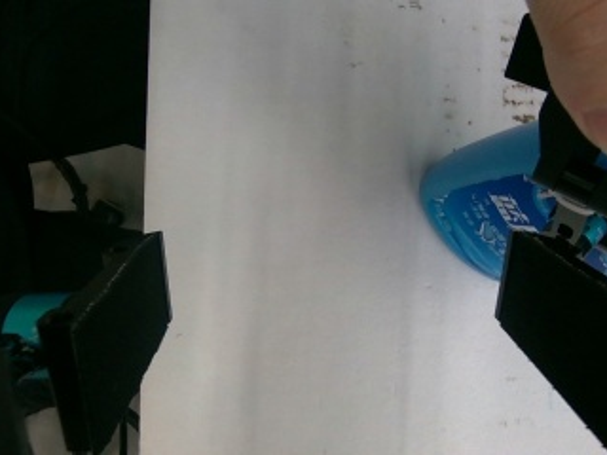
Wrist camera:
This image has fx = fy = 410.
Taking depth into account, point [253, 186] and point [332, 228] are 0.05 meters apart.
Taking depth into account, point [114, 382] and point [325, 69] are 0.22 meters apart.
Taking depth into account, point [258, 65] and point [135, 177] are 0.68 meters apart.
